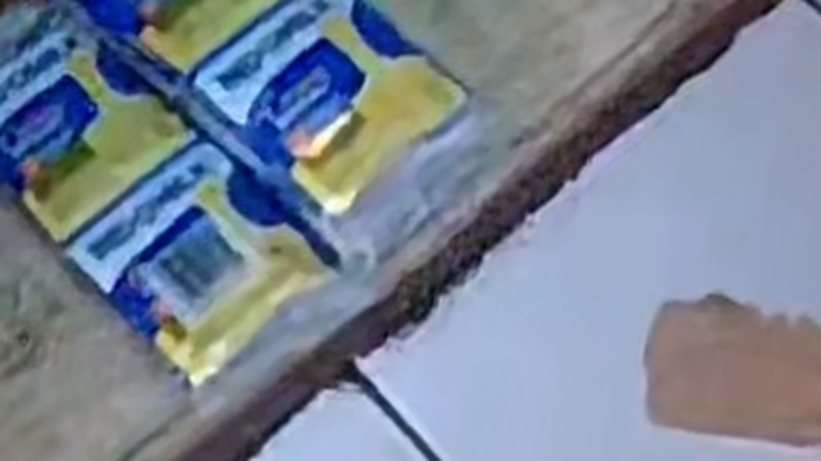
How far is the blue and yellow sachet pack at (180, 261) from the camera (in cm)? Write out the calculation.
Edges: (131, 189), (257, 333)
True size ≈ 7.8 cm
Size in pixels = √((257 - 131)² + (333 - 189)²) = 191 px
Focal length ≈ 1610 px
Depth = focal length × true size / size in pixels = 1610 × 7.8 / 191 = 65.7 cm
